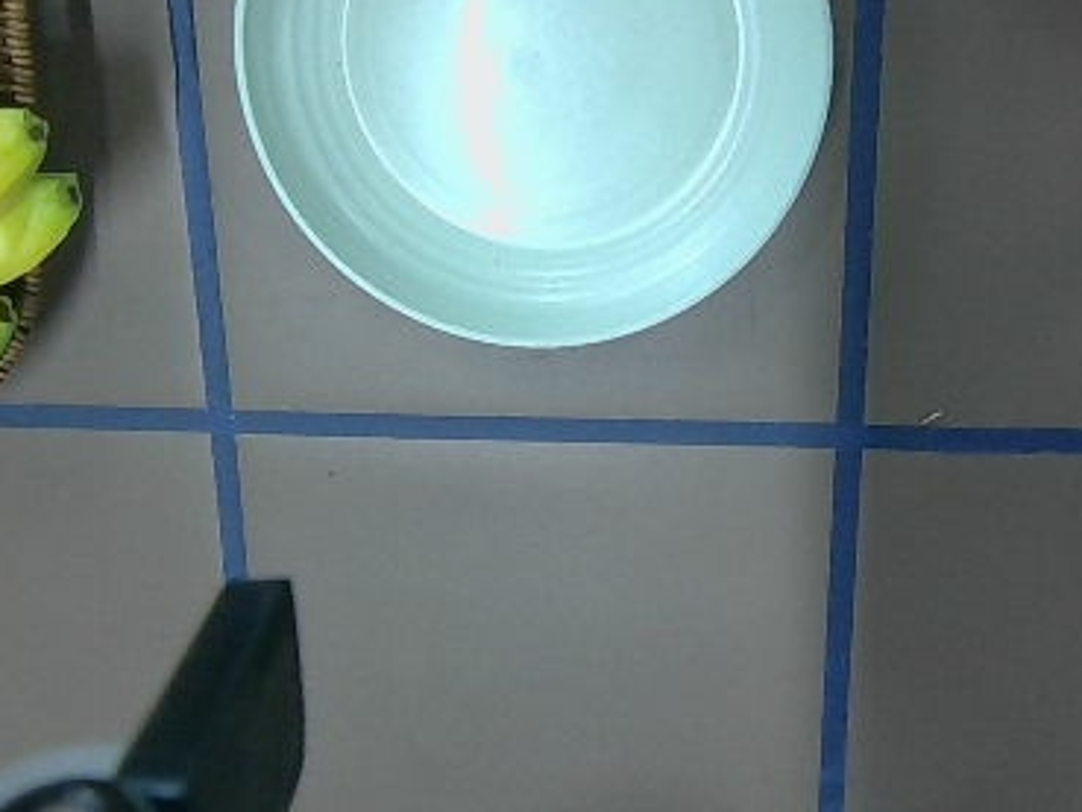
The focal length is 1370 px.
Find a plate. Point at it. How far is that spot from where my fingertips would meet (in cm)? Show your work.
Where the fingertips would meet: at (709, 600), depth ~ 15.9 cm
Plate: at (538, 36), depth ~ 46.7 cm
Ahead = object depth - fingertip depth = 46.7 - 15.9 = 30.8 cm
Right of the fingertips ~ -3.6 cm
Down from the fingertips ~ -11.8 cm
Distance = sqrt(ahead**2 + right**2 + down**2) = sqrt(30.8**2 + (-3.6)**2 + (-11.8)**2) = 33.2 cm
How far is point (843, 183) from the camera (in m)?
0.479
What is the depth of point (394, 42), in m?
0.471
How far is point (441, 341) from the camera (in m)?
0.510
